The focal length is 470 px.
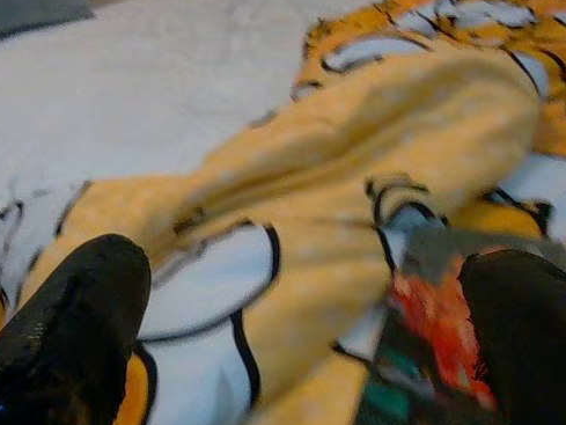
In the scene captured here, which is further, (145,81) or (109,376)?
(145,81)

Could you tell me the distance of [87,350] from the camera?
0.070 m

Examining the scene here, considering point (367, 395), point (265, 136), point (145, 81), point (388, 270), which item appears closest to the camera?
point (367, 395)

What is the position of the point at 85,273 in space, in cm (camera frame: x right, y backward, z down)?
(-3.4, -8.1, 1.1)

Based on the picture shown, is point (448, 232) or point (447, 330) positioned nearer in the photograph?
point (447, 330)

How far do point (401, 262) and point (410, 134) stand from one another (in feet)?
0.355

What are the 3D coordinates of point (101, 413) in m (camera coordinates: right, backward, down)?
(-0.028, -0.072, 0.031)

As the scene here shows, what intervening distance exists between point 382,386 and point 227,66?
1.954ft

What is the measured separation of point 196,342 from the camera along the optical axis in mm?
247

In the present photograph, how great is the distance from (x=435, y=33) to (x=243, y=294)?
0.558m

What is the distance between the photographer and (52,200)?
1.430ft

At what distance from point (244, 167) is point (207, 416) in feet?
0.580

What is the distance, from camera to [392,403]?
0.228 m

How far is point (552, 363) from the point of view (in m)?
0.073

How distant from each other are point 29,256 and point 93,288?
0.351m

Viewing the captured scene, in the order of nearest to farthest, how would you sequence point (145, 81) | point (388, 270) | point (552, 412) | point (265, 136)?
1. point (552, 412)
2. point (388, 270)
3. point (265, 136)
4. point (145, 81)

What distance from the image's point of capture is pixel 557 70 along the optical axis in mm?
506

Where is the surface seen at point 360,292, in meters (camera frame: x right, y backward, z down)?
(0.045, -0.277, 0.047)

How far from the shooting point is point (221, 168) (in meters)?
0.345

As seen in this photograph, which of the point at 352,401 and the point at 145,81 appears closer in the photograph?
the point at 352,401

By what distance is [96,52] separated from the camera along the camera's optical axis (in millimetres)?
893

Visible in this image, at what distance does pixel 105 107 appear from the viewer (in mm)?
659

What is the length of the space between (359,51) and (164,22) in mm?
675
